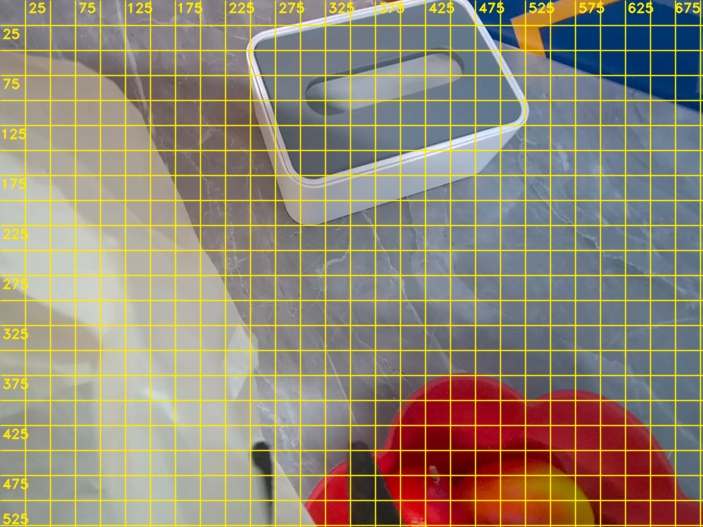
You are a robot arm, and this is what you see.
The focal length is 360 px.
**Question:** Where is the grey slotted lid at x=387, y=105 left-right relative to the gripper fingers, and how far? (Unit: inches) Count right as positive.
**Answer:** +2.1

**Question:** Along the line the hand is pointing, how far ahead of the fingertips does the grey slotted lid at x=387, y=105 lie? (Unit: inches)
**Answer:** 8.0

